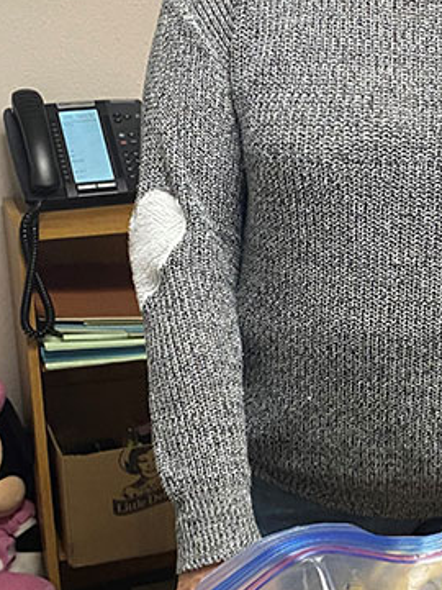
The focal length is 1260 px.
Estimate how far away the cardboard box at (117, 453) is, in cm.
234.6
